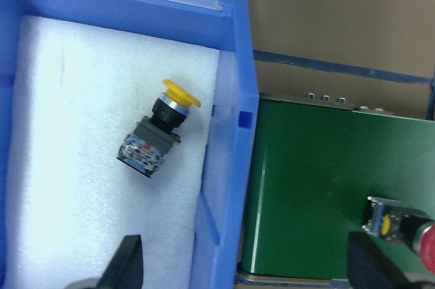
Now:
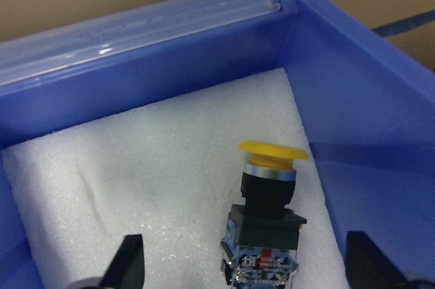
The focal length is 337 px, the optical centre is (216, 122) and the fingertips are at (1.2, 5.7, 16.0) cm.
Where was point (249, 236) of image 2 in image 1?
[142, 132]
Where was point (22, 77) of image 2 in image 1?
out of view
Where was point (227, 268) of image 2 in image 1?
[121, 146]
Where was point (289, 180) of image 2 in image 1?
[182, 114]
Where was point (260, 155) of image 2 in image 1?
[172, 91]
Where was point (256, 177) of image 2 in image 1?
[163, 102]
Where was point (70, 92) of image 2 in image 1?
out of view
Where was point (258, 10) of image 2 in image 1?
[208, 4]
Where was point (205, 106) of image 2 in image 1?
[157, 49]
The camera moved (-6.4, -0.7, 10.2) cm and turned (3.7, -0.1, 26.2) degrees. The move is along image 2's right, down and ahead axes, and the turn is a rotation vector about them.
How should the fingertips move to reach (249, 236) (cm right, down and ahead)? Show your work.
Same point in image 1: (142, 132)
Lens distortion: small
With the camera's turn undone = (142, 132) rotated by (-3.7, 0.1, -26.2) degrees = (159, 185)
Parallax in x = 159 - 249 = -90 px
Pixels from centre = 159 - 216 = -57 px
Depth = (focal length · move right - pixels from centre · move ahead) / parallax = (337 · (-6.4) - (-57) · 10.2) / (-90) = (-2156.8 - (-581.4)) / (-90) = -1575.4 / (-90) = 17.5 cm
Right of the camera = (x - centre x) · depth / focal length = (249 - 216) · 17.5 / 337 = 1.7 cm
Down from the camera = (y - centre y) · depth / focal length = (236 - 122) · 17.5 / 337 = 5.9 cm
Offset = (right, down, depth) - fingertips = (1.7, 5.9, 17.5) - (1.2, 5.7, 16.0) = (0.5, 0.2, 1.5) cm
Would closing now pinch that exact spot? no
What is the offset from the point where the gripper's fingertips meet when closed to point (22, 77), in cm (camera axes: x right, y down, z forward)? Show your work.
Same point in image 1: out of view, so can't triangulate
Estimated depth ≈ 15.5 cm
Right of the camera = (x - centre x) · depth / focal length = (22 - 216) · 15.5 / 337 = -8.9 cm
Down from the camera = (y - centre y) · depth / focal length = (77 - 122) · 15.5 / 337 = -2.1 cm
Offset = (right, down, depth) - fingertips = (-8.9, -2.1, 15.5) - (1.2, 5.7, 16.0) = (-10.1, -7.8, -0.5) cm
Would closing now pinch that exact spot? no
